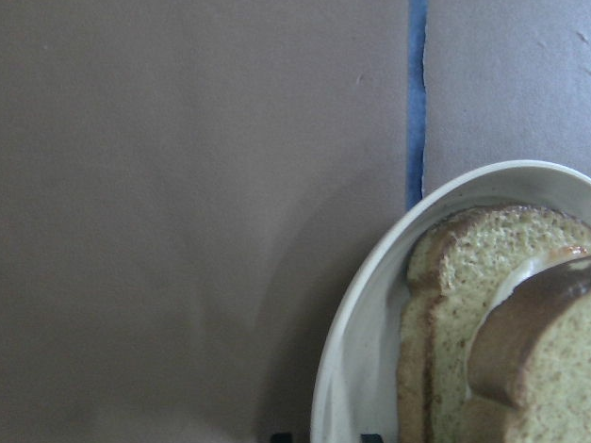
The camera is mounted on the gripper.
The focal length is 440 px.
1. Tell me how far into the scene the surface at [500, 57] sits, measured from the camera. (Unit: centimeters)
Looks like 21.0 cm.
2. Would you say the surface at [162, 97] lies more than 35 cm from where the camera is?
no
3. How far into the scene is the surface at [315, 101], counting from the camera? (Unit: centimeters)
The surface at [315, 101] sits about 17.3 cm away.
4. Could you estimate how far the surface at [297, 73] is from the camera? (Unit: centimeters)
Approximately 17.0 cm.
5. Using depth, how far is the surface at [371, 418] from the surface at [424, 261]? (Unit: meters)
My estimate is 0.065 m.
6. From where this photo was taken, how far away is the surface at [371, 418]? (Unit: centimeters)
Roughly 17.2 cm.
